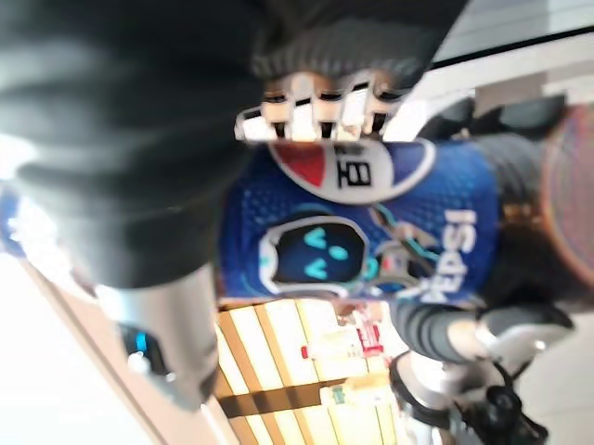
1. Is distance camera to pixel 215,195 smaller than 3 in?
yes
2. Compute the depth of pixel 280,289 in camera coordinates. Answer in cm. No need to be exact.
The camera is 9 cm from pixel 280,289.
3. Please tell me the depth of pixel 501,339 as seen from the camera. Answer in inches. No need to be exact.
Roughly 4 in from the viewpoint.
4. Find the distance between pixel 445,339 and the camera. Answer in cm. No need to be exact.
Around 15 cm.
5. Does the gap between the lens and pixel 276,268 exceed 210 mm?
no
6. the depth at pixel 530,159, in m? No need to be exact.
It's roughly 0.09 m from the lens.
